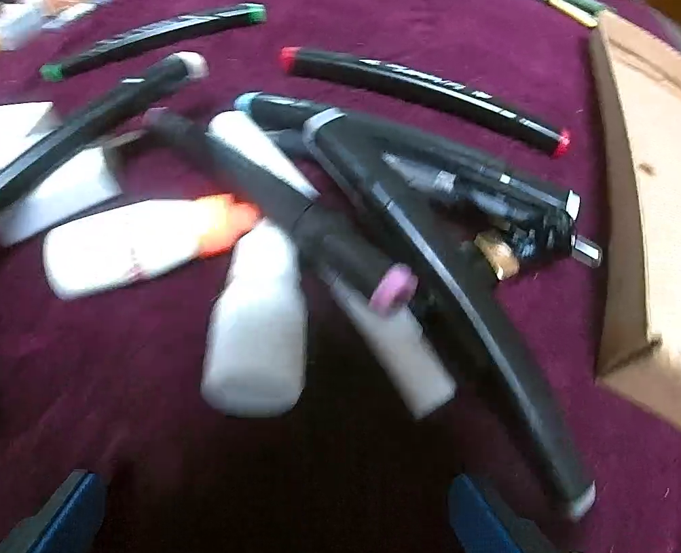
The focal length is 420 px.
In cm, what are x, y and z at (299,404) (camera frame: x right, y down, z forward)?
(-1.3, 4.0, 12.5)

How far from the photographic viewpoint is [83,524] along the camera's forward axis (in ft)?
0.260

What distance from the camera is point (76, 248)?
13.2cm

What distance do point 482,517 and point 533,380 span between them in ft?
0.130

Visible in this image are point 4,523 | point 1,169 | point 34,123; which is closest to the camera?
point 4,523

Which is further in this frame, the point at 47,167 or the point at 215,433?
the point at 47,167

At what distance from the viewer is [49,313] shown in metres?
0.144

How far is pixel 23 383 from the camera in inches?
5.13

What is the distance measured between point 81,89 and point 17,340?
171 mm

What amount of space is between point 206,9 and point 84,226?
0.665 feet

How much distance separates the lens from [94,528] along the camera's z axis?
8.7 centimetres

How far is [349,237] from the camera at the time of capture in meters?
0.123

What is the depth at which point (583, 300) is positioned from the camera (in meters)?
0.137

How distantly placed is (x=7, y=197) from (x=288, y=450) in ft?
0.507

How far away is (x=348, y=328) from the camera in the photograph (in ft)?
0.444

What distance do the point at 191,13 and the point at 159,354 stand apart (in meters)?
0.242

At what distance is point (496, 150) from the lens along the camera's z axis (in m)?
0.169

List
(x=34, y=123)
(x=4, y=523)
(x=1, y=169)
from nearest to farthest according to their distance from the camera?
(x=4, y=523) < (x=1, y=169) < (x=34, y=123)

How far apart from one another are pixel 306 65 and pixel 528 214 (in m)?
0.126

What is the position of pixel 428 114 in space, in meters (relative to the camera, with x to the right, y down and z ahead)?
(0.042, -0.075, 0.179)

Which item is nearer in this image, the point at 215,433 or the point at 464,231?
the point at 215,433

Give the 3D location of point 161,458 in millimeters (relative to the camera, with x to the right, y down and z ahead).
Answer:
(-58, 59, 118)
